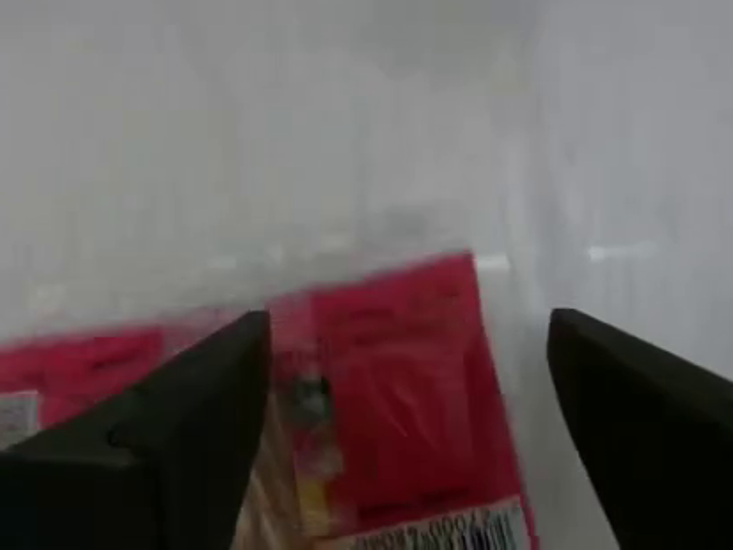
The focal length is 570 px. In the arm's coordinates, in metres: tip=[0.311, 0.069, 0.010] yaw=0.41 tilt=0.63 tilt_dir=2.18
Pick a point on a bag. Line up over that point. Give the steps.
Bag: pixel (386, 375)
Spot straight below the gripper: (411, 333)
Offset right in the image ≈ -0.005 m
Offset up in the image ≈ -0.008 m
Image right, in the arm's axes = (cos(yaw), sin(yaw)) = (cos(0.41), sin(0.41)) = (0.917, 0.399)
Image up, in the arm's axes = (-sin(yaw), cos(yaw)) = (-0.399, 0.917)
Move = offset right · image right + offset up · image up = -0.005 · (0.917, 0.399) + (-0.008) · (-0.399, 0.917) = (-0.001, -0.009) m
Target = tip + move = (0.311, 0.069) + (-0.001, -0.009) = (0.310, 0.060) m
Distance to move = √((-0.001)² + (-0.009)²) = 0.009 m
Already lined up (within 0.02 m)? 0.009 < 0.02, so yes
